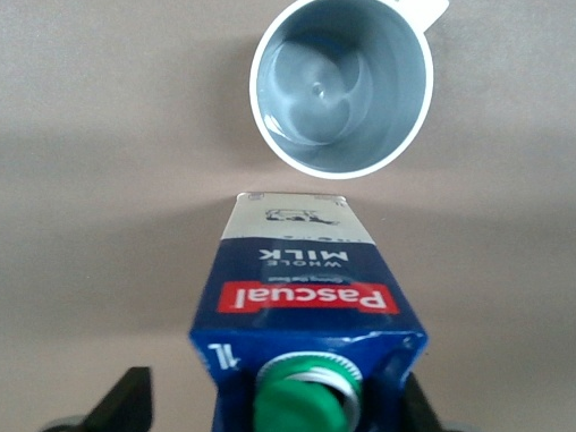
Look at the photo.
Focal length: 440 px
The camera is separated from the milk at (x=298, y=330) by 12.1 cm.
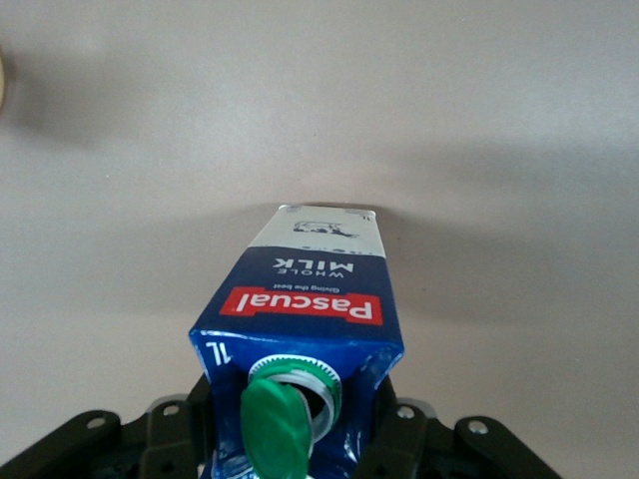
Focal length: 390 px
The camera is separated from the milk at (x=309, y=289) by 15.4 cm.
